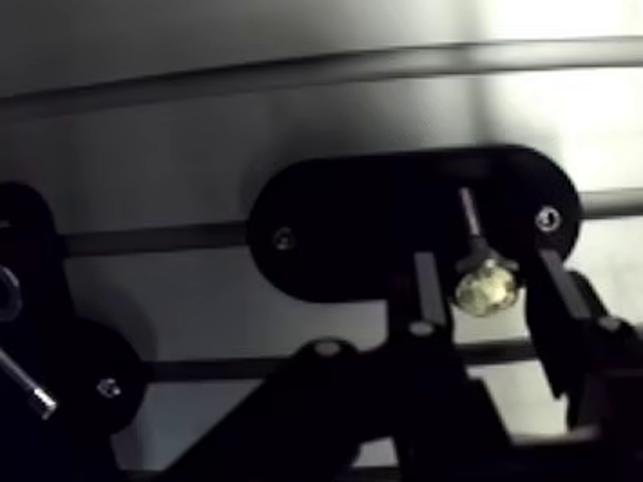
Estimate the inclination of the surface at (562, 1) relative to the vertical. Around 90 deg.
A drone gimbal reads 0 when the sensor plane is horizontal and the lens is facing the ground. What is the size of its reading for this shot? Around 20 deg.
